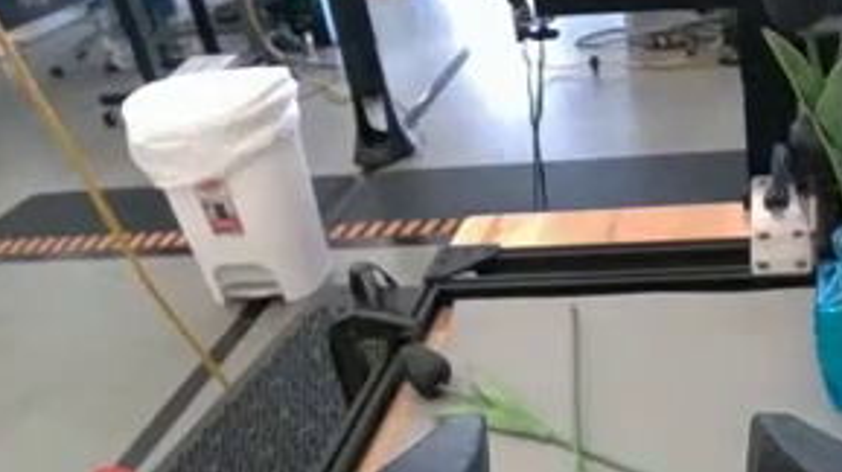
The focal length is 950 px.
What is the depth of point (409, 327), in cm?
80.1
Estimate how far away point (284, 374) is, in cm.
131.8
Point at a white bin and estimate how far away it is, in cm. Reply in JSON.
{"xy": [214, 120], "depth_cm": 232.4}
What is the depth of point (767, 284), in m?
0.80
